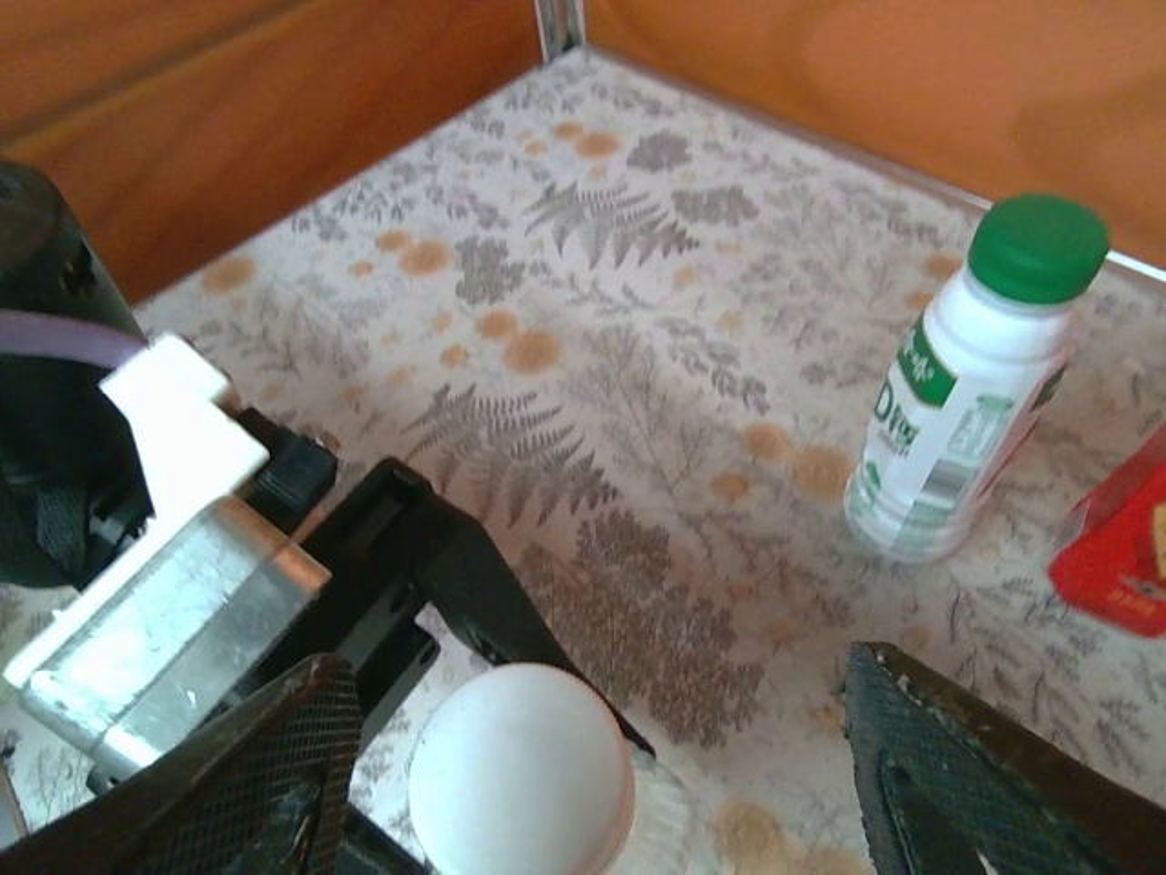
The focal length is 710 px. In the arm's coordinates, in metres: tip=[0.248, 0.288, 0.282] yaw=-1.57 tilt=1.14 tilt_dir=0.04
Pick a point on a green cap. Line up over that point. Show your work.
Green cap: at (1039, 250)
Going straight down, the gripper lands at: (619, 749)
Error right in the image ≈ 0.143 m
Error up in the image ≈ 0.158 m
Image right, in the arm's axes = (cos(yaw), sin(yaw)) = (cos(-1.57), sin(-1.57)) = (0.001, -1.000)
Image up, in the arm's axes = (-sin(yaw), cos(yaw)) = (1.000, 0.001)
Move = error right * image right + error up * image up = 0.143 * (0.001, -1.000) + 0.158 * (1.000, 0.001) = (0.158, -0.143) m
Goal = tip + move = (0.248, 0.288) + (0.158, -0.143) = (0.406, 0.145) m
Length of the move = sqrt(0.158^2 + (-0.143)^2) = 0.213 m
Lined up to begin with (within 0.02 m)? 0.213 >= 0.02, so no
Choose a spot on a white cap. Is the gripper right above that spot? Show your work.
White cap: at (520, 773)
Going straight down, the gripper lands at: (619, 749)
Error right in the image ≈ -0.016 m
Error up in the image ≈ -0.004 m
Image right, in the arm's axes = (cos(yaw), sin(yaw)) = (cos(-1.57), sin(-1.57)) = (0.001, -1.000)
Image up, in the arm's axes = (-sin(yaw), cos(yaw)) = (1.000, 0.001)
Move = error right * image right + error up * image up = -0.016 * (0.001, -1.000) + (-0.004) * (1.000, 0.001) = (-0.004, 0.016) m
Goal = tip + move = (0.248, 0.288) + (-0.004, 0.016) = (0.244, 0.304) m
Length of the move = sqrt((-0.004)^2 + 0.016^2) = 0.016 m
Lined up (within 0.02 m)? 0.016 < 0.02, so yes
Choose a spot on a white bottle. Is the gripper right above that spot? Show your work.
White bottle: at (977, 369)
Going straight down, the gripper lands at: (619, 749)
Error right in the image ≈ 0.135 m
Error up in the image ≈ 0.150 m
Image right, in the arm's axes = (cos(yaw), sin(yaw)) = (cos(-1.57), sin(-1.57)) = (0.001, -1.000)
Image up, in the arm's axes = (-sin(yaw), cos(yaw)) = (1.000, 0.001)
Move = error right * image right + error up * image up = 0.135 * (0.001, -1.000) + 0.150 * (1.000, 0.001) = (0.150, -0.135) m
Goal = tip + move = (0.248, 0.288) + (0.150, -0.135) = (0.398, 0.153) m
Length of the move = sqrt(0.150^2 + (-0.135)^2) = 0.202 m
Lined up (within 0.02 m)? 0.202 >= 0.02, so no
